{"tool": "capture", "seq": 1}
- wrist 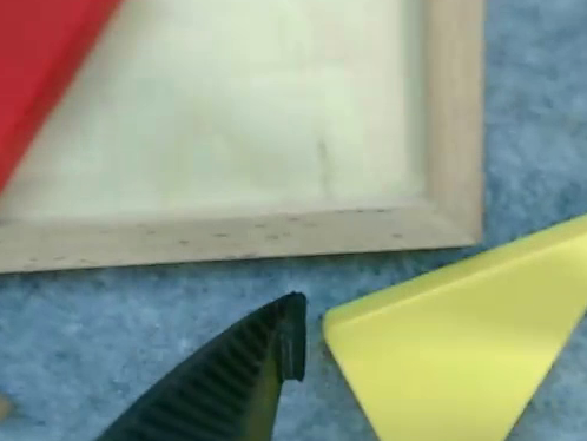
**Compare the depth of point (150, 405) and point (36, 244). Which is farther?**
Point (36, 244).

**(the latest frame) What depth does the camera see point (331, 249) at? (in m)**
0.107 m.

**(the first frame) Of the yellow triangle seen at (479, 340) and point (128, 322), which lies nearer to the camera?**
The yellow triangle seen at (479, 340).

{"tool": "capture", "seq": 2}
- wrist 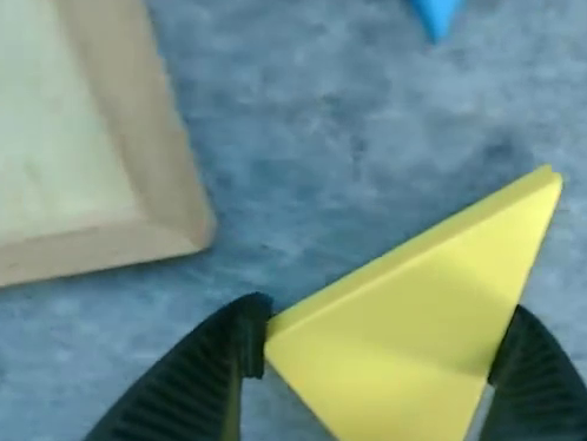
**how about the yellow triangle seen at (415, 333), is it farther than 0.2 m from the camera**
No.

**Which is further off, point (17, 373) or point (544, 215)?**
Point (17, 373).

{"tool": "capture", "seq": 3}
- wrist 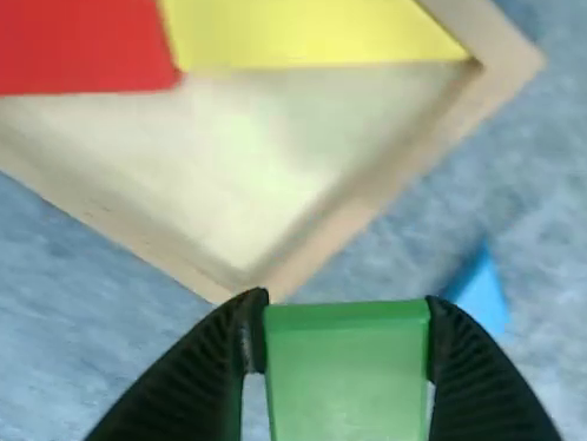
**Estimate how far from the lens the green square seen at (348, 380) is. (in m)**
0.111 m.

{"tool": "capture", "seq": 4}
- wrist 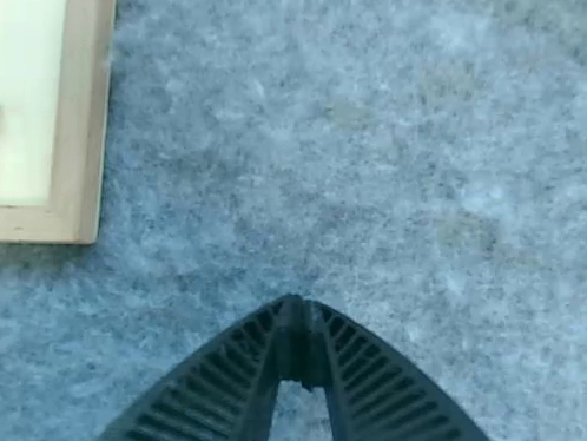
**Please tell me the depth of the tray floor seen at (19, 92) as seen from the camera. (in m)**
0.152 m.

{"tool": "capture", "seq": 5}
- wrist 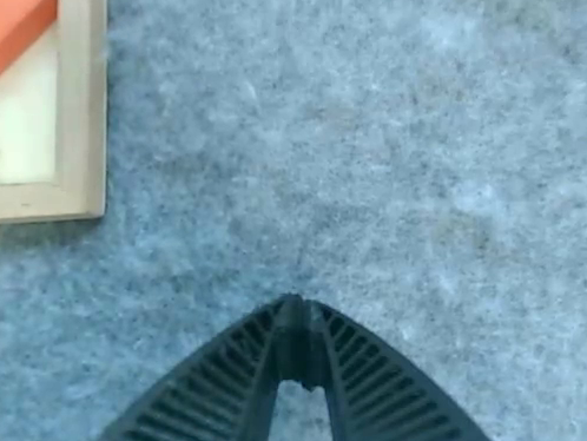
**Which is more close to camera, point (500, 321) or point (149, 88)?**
Point (500, 321).

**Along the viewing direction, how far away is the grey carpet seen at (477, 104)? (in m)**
0.132 m.

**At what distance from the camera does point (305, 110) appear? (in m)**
0.139 m.

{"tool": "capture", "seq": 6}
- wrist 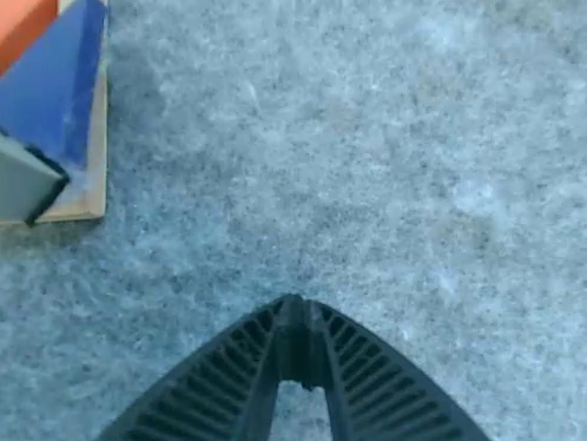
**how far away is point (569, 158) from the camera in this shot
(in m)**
0.127 m.

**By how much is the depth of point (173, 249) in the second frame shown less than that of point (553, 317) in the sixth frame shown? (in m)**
0.027 m.

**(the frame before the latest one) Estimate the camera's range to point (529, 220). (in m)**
0.127 m.

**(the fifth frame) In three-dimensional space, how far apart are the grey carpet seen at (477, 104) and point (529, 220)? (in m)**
0.032 m.

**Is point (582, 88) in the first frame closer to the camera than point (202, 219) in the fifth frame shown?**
Yes.

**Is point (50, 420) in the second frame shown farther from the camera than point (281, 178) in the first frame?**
Yes.

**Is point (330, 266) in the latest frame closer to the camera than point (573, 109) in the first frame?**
No.

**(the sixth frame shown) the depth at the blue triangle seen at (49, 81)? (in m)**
0.124 m.

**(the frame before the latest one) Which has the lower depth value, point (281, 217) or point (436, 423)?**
Point (436, 423).

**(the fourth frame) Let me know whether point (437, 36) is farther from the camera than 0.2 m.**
No.

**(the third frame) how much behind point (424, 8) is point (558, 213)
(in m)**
0.031 m.

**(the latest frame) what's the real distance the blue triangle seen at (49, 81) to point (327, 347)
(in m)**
0.085 m.

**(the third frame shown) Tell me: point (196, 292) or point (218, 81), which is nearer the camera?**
Point (218, 81).

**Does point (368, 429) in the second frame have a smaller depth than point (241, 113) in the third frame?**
Yes.

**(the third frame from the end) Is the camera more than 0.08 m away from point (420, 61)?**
Yes.

